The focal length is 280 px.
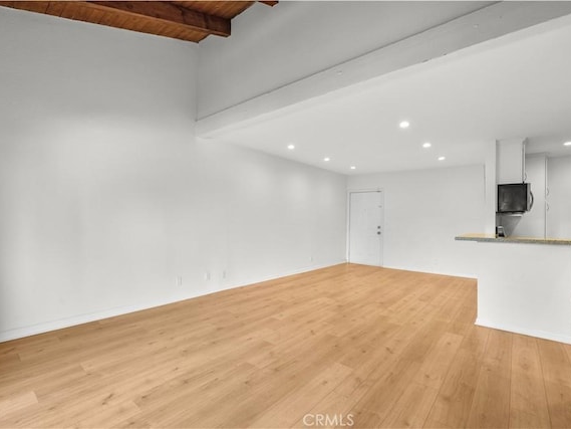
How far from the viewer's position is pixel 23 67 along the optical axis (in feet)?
9.96

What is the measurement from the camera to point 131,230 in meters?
3.87

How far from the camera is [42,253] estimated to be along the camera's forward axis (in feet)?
10.3

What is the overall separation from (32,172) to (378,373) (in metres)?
4.14

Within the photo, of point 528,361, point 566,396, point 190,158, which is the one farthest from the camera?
point 190,158

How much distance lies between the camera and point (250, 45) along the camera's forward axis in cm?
377

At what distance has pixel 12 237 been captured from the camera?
9.72 ft

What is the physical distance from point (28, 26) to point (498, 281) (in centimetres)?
627

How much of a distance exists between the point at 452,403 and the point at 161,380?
2.25 m

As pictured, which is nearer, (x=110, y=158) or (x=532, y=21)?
(x=532, y=21)

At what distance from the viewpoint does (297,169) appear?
665 cm

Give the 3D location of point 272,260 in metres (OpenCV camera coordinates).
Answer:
(-0.29, 0.98, 5.96)

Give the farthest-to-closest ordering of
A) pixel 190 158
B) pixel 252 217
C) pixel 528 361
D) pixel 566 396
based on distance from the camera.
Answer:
pixel 252 217 → pixel 190 158 → pixel 528 361 → pixel 566 396

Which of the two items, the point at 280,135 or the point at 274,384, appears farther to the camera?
the point at 280,135

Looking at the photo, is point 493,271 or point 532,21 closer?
point 532,21

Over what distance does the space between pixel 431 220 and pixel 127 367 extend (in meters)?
6.82

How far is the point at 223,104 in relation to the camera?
415 centimetres

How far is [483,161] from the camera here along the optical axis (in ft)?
19.9

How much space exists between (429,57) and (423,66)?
0.11 m

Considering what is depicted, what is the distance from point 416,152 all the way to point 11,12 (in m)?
6.08

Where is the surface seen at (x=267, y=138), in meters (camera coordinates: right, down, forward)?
(-0.32, -1.32, 4.85)

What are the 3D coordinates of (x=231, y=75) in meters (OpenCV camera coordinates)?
(-0.78, -1.99, 4.01)

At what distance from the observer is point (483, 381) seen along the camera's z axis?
236cm
